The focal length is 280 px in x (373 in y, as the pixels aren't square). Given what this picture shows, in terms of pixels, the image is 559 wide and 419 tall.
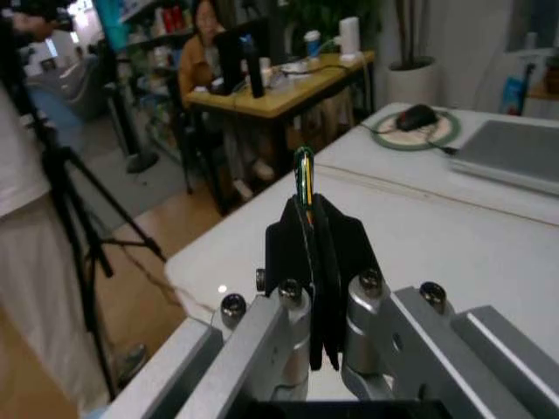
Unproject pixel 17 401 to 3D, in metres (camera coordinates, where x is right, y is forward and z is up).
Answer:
(-1.314, 1.417, -0.720)

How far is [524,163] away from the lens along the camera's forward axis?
49.6 cm

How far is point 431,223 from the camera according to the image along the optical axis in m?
0.475

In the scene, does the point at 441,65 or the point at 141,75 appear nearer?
the point at 441,65

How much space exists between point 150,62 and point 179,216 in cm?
174.0

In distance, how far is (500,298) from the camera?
1.158ft

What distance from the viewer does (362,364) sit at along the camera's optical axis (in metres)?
0.093

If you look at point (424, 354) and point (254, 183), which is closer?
point (424, 354)

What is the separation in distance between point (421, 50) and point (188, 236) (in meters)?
2.114

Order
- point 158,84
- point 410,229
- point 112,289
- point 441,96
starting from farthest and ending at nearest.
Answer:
point 158,84 → point 441,96 → point 112,289 → point 410,229

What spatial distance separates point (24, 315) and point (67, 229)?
0.792 ft

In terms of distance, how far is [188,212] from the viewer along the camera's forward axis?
2337 mm

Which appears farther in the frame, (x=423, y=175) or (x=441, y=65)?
(x=441, y=65)

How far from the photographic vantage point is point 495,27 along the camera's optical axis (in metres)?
1.894

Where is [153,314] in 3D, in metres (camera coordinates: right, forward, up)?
(-0.721, 1.642, -0.452)

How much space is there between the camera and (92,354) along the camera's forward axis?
1080 millimetres

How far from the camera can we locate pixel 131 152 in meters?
3.524

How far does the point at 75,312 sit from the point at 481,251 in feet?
3.953

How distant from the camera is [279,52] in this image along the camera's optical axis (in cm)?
178.8

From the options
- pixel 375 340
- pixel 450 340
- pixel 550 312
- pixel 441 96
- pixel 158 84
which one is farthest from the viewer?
pixel 158 84

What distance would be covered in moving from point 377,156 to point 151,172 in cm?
299.2

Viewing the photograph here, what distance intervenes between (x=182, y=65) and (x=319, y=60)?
0.981 meters

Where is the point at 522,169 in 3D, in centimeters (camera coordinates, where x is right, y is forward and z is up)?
(42.9, 48.6, 5.4)
